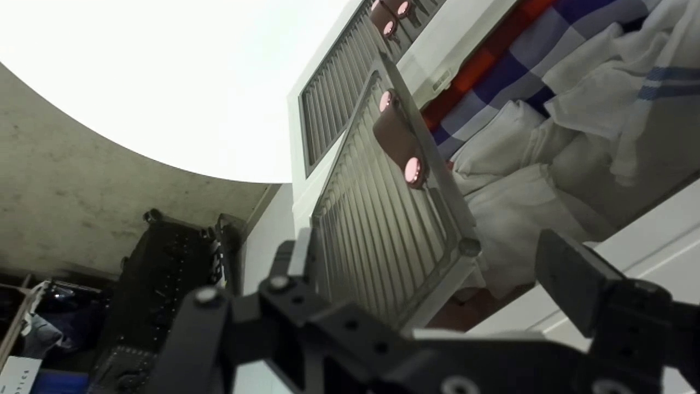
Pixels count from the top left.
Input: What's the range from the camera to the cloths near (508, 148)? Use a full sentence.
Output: Seen from the camera, the cloths near (508, 148) lies at a depth of 403 mm.
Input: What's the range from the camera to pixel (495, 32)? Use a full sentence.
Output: Seen from the camera, pixel (495, 32) lies at a depth of 337 mm.
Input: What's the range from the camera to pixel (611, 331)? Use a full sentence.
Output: Seen from the camera, pixel (611, 331) lies at a depth of 90 mm.
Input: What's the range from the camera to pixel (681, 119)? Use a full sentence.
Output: Seen from the camera, pixel (681, 119) lies at a depth of 323 mm.
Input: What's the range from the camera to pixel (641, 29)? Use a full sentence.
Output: Seen from the camera, pixel (641, 29) lies at a depth of 307 mm.
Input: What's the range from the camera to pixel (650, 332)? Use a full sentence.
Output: Seen from the camera, pixel (650, 332) lies at a depth of 90 mm.
